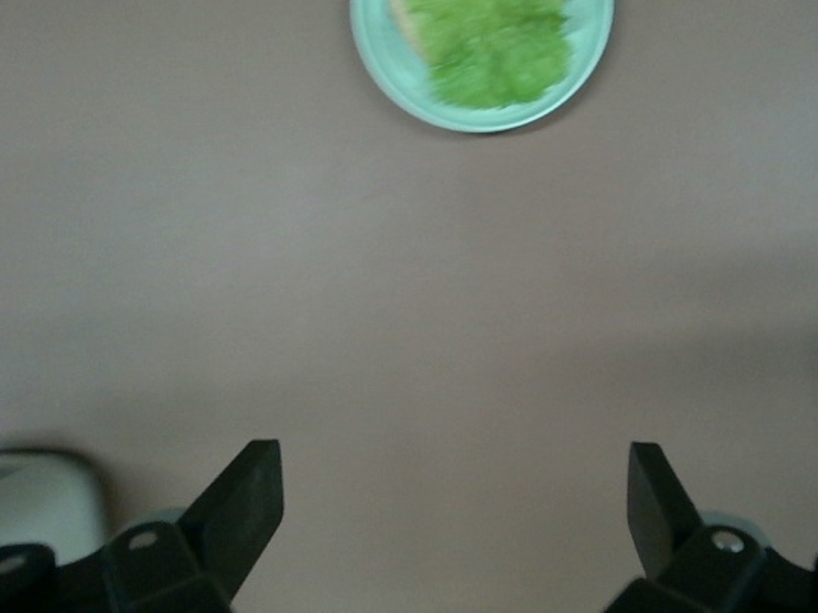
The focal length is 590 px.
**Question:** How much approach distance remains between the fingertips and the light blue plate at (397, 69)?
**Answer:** 316 mm

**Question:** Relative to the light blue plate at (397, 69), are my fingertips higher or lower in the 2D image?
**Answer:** lower

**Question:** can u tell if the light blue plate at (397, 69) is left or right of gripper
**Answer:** left

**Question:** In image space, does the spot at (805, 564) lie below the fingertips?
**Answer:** yes

